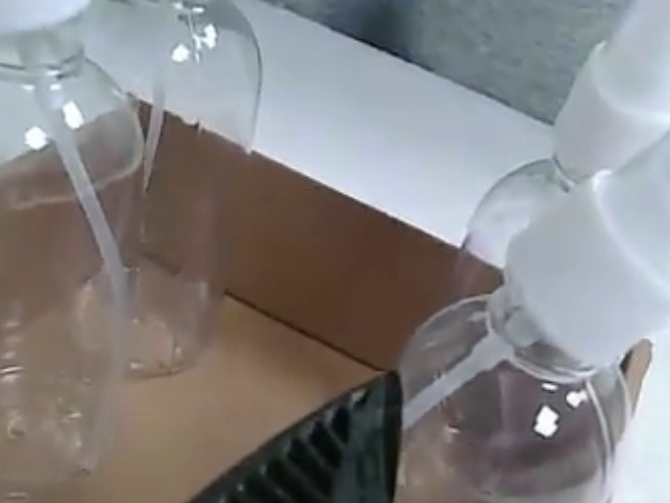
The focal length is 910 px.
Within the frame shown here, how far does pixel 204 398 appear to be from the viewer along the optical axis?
264mm

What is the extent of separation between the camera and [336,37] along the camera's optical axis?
43.8 centimetres

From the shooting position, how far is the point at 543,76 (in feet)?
1.352

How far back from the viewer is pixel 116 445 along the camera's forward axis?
248 mm

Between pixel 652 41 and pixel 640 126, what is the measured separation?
0.016m

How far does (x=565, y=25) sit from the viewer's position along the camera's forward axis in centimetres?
39.3

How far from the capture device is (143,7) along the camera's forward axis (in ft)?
0.674

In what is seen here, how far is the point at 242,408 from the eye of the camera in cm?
26.3

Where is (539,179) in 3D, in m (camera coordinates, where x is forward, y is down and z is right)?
(0.193, -0.016, 0.043)

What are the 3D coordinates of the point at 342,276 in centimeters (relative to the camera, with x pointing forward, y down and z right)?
(27.0, 0.7, 0.2)

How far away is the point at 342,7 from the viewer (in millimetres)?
436

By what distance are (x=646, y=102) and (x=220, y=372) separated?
0.512ft

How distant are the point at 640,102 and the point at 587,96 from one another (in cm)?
1.2

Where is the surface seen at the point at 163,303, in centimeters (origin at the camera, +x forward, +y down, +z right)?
(26.5, 1.5, -4.7)

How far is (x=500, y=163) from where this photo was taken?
1.274ft
